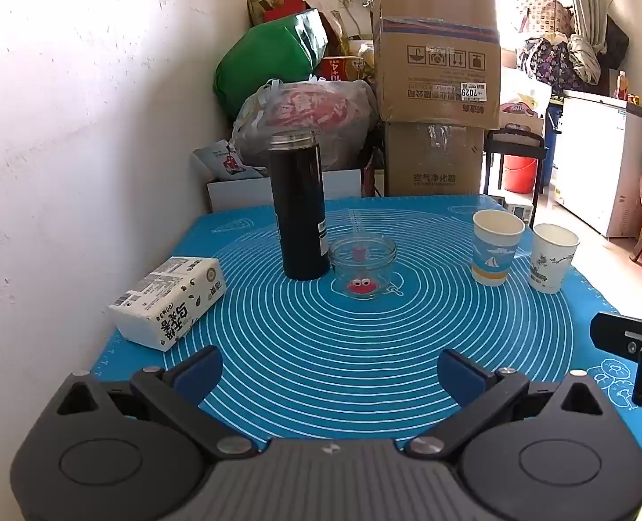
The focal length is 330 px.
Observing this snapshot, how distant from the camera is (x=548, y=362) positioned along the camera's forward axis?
262 millimetres

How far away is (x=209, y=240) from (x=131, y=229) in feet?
0.529

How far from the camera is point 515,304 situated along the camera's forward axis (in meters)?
0.352

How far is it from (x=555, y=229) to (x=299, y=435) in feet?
1.329

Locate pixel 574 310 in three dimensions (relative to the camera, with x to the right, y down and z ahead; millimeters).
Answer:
(319, 61, 321)

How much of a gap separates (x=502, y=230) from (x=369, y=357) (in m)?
0.244

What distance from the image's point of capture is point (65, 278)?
0.304 m

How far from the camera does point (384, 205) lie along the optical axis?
26.55 inches

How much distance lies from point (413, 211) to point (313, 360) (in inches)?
16.67

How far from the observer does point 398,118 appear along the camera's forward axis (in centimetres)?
61.4

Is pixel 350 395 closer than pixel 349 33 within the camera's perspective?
Yes

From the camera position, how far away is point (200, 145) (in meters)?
0.739

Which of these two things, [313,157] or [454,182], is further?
[454,182]

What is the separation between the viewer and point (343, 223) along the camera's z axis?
0.603 meters

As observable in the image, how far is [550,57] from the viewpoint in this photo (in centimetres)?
148.3

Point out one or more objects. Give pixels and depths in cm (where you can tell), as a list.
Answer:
- grey drawing [552,260]: 33.4 cm
- blue mat [331,362]: 30.8 cm
- clear glass jar [363,265]
- tissue pack [166,302]: 32.4 cm
- tall black flask [297,211]: 40.1 cm

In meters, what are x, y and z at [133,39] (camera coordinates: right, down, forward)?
(-0.331, -0.388, 0.404)

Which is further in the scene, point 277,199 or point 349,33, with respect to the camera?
point 349,33
